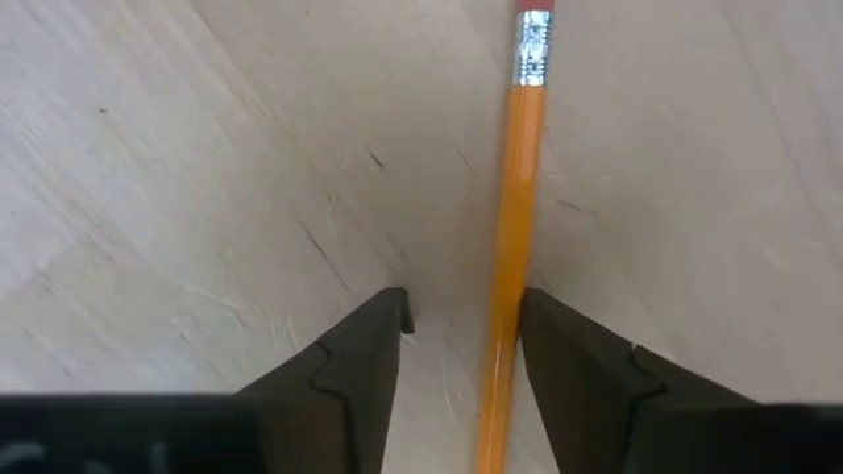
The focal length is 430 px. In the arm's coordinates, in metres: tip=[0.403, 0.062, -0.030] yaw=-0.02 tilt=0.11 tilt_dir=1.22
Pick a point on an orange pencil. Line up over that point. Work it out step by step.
Orange pencil: pixel (511, 250)
Spot straight below the gripper: (461, 307)
Gap right in the image ≈ 0.007 m
Gap up in the image ≈ 0.020 m
Image right, in the arm's axes = (cos(yaw), sin(yaw)) = (cos(-0.02), sin(-0.02)) = (1.000, -0.020)
Image up, in the arm's axes = (-sin(yaw), cos(yaw)) = (0.020, 1.000)
Move = gap right * image right + gap up * image up = 0.007 * (1.000, -0.020) + 0.020 * (0.020, 1.000) = (0.007, 0.020) m
New position = tip + move = (0.403, 0.062) + (0.007, 0.020) = (0.410, 0.082) m
Distance to move = sqrt(0.007^2 + 0.020^2) = 0.021 m
Lined up to begin with (within 0.02 m)? 0.021 >= 0.02, so no
